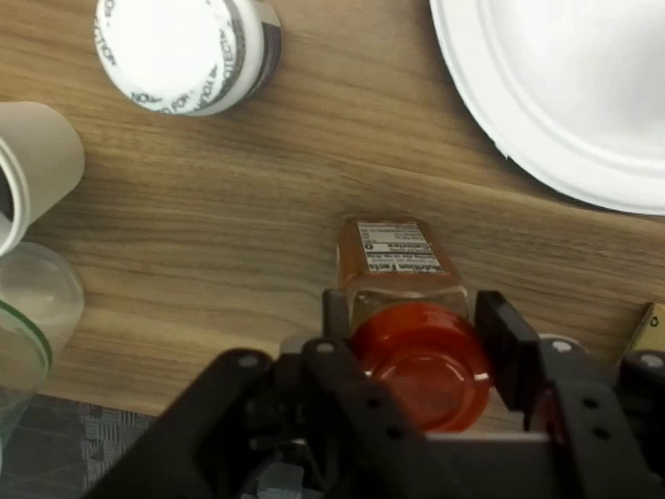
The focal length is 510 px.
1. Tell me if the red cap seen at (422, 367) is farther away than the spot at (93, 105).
no
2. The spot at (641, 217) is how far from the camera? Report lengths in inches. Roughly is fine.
about 9 inches
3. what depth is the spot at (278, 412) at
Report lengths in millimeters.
about 115 millimeters
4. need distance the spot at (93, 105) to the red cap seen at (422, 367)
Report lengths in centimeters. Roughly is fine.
about 18 centimeters
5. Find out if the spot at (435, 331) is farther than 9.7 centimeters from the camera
yes
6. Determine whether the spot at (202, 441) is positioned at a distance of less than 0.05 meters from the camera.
no
